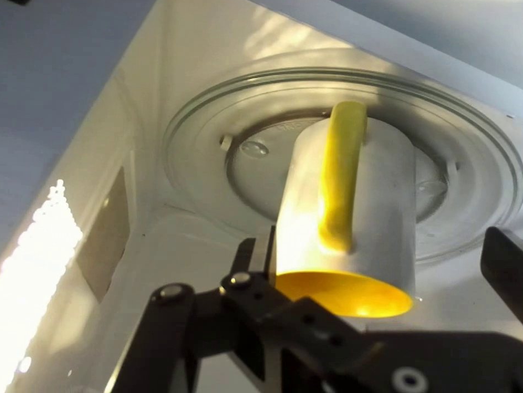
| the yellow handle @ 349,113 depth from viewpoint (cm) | 18 |
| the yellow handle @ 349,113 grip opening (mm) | 15 |
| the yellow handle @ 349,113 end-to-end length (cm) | 7 |
